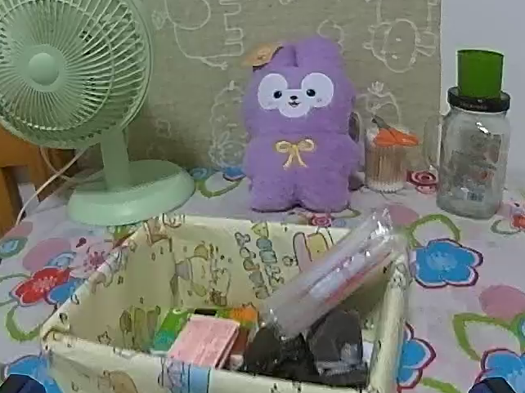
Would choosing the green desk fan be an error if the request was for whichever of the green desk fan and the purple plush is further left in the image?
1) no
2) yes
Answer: 1)
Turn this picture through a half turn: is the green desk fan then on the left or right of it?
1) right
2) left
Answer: 1)
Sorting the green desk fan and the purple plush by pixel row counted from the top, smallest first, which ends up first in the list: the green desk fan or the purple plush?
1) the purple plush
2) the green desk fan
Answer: 2)
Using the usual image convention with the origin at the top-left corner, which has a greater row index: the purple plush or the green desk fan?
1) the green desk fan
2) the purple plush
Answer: 2)
